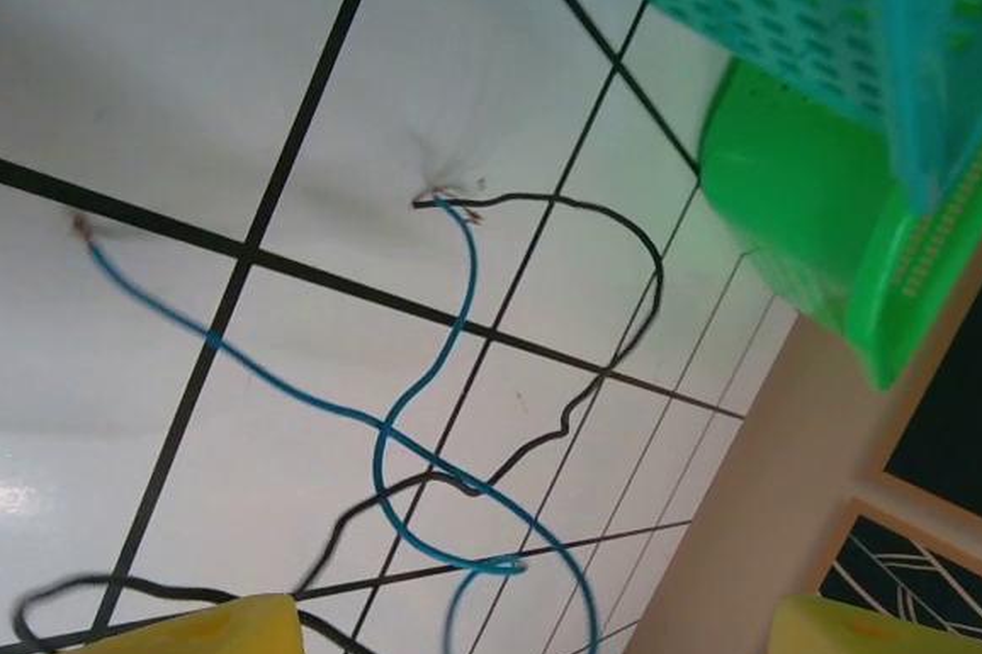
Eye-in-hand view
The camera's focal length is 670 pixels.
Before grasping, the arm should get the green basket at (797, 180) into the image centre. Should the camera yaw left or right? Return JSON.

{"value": "right"}

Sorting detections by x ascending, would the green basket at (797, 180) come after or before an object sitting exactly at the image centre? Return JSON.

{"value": "after"}

